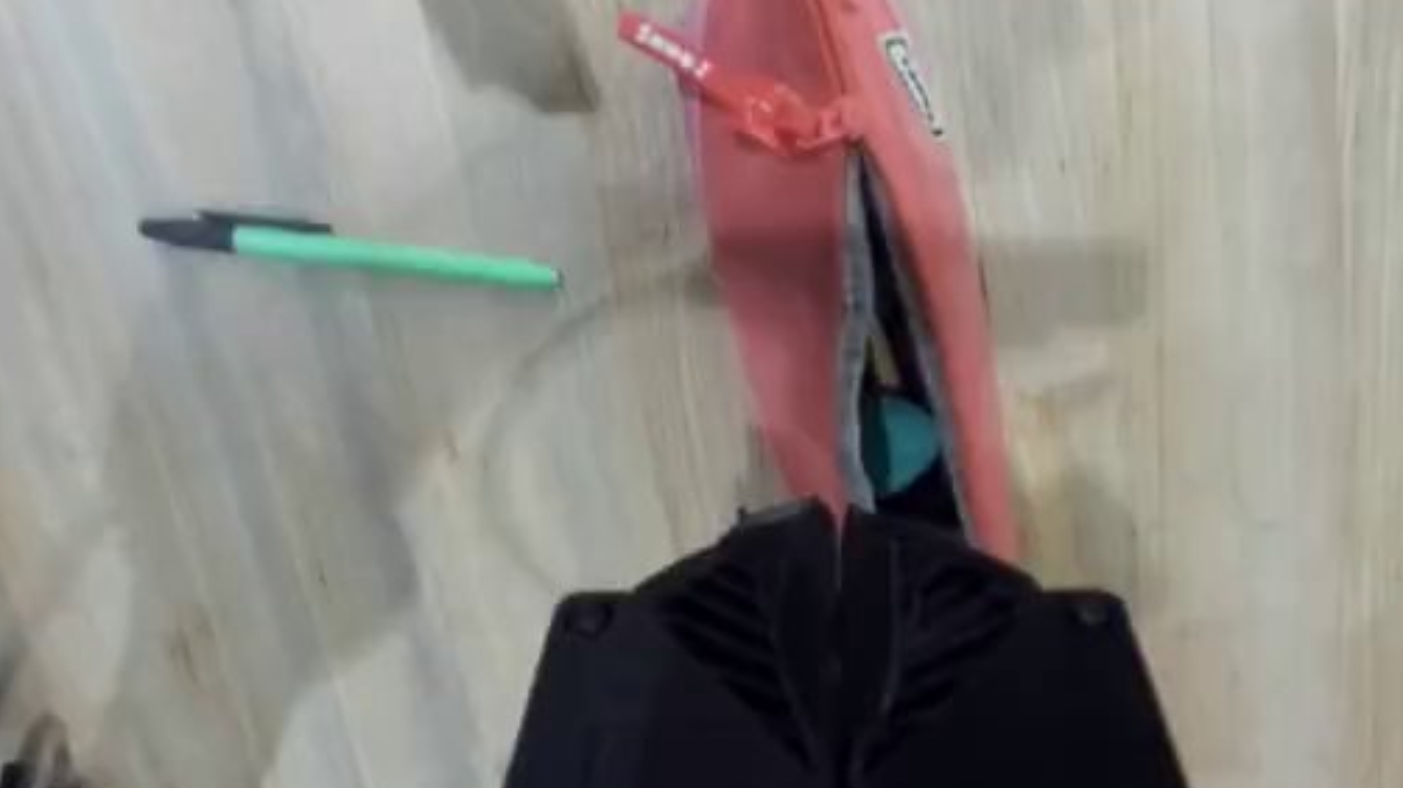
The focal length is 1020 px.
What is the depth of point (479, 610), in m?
0.410
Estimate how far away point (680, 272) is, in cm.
38.1
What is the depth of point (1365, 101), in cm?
37.6
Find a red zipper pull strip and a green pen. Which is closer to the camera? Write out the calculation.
Red zipper pull strip: at (792, 127), depth ≈ 27.6 cm
Green pen: at (300, 241), depth ≈ 36.4 cm
Depths: 27.6 < 36.4
Answer: red zipper pull strip
